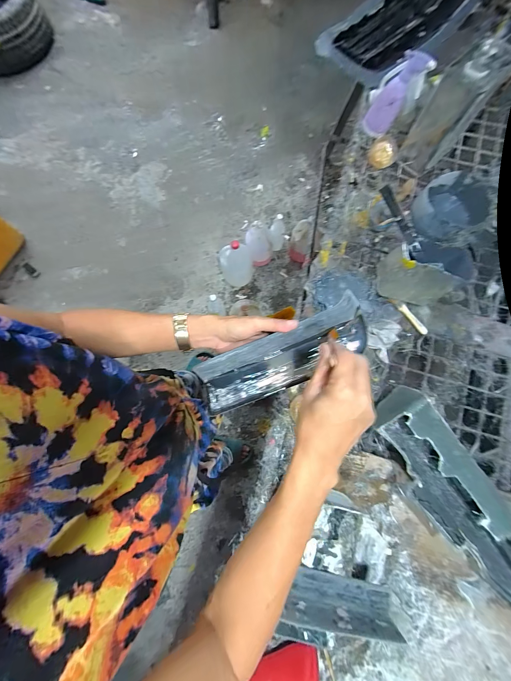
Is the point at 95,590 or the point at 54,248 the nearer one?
the point at 95,590

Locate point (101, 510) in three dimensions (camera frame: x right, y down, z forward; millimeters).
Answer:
(-133, 146, 226)

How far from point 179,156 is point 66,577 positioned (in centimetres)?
200.4

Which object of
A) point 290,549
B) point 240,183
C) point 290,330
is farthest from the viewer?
point 240,183

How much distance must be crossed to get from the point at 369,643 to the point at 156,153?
7.548 feet

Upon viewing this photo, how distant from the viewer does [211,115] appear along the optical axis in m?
1.68

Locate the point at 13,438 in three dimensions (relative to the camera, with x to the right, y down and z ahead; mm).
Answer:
(-169, 69, 183)

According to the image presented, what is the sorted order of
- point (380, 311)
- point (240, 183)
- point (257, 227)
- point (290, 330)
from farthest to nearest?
1. point (240, 183)
2. point (257, 227)
3. point (380, 311)
4. point (290, 330)

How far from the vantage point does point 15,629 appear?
0.483ft

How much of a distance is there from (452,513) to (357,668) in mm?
391

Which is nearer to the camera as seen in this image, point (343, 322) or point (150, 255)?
point (343, 322)

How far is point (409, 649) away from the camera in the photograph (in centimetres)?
57.2

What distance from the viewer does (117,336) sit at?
0.38 m

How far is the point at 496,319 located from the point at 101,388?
0.96m

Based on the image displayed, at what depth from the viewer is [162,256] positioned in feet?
4.90

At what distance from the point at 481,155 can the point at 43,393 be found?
1.25 meters

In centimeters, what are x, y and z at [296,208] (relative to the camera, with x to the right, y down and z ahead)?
(24.8, -80.5, 159.9)

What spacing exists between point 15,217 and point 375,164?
1.91 metres

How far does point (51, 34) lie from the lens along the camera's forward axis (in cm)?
171.8

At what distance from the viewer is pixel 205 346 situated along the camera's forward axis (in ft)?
1.32

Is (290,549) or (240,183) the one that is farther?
(240,183)

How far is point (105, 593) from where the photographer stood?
7.77 inches

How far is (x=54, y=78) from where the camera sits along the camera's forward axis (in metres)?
1.68
